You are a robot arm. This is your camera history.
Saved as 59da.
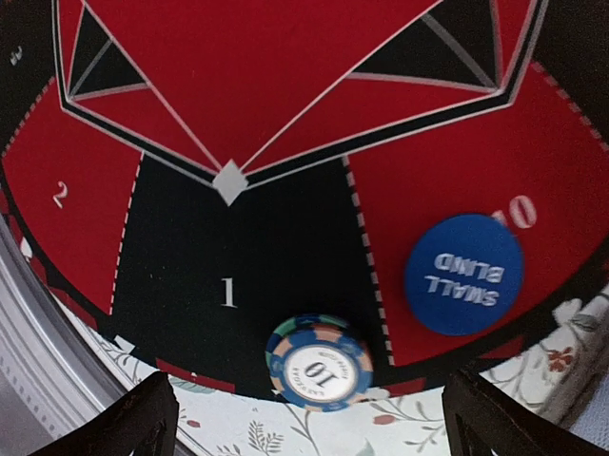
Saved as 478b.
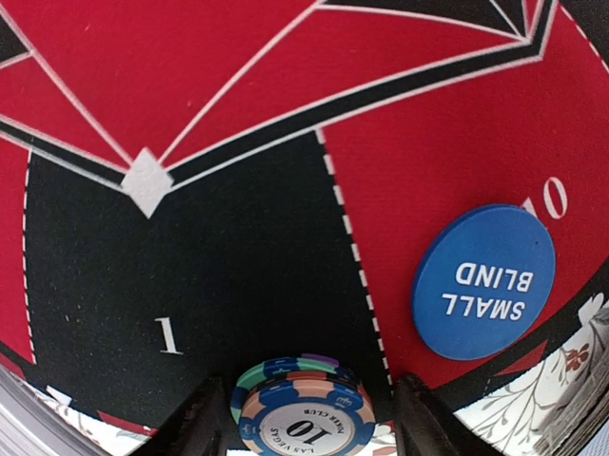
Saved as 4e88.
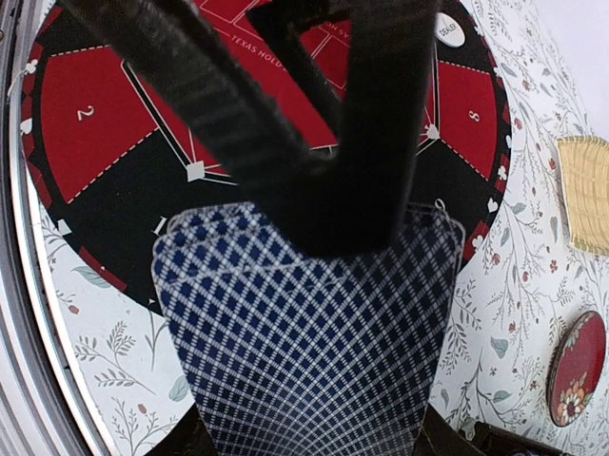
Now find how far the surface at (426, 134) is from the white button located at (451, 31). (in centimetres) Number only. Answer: 14.8
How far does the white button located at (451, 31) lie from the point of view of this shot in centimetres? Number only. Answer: 29.0
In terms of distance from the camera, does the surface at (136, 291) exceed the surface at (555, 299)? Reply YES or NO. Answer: NO
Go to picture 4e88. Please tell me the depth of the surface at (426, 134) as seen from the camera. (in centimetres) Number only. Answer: 26.6
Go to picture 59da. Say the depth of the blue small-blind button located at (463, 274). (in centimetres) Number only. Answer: 11.0
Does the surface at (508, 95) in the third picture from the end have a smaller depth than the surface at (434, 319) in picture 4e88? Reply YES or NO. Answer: NO
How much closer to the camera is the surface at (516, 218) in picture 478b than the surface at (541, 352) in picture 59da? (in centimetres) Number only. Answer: 3.9
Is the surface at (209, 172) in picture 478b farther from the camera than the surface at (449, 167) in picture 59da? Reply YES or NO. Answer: NO
